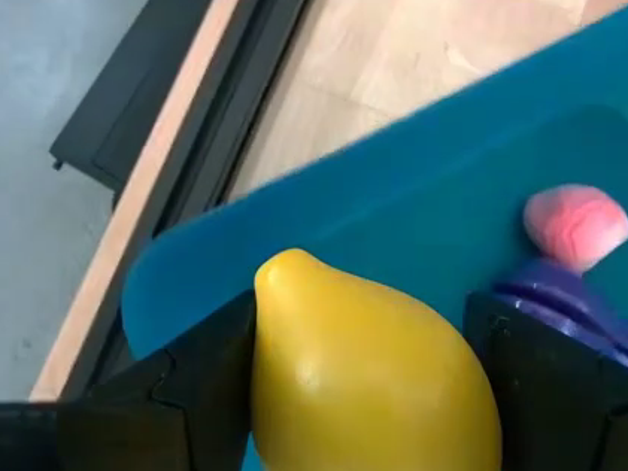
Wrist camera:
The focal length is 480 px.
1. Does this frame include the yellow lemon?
Yes
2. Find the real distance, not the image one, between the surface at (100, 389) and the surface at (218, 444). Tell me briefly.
It comes to 20 millimeters.
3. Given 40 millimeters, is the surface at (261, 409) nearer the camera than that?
No
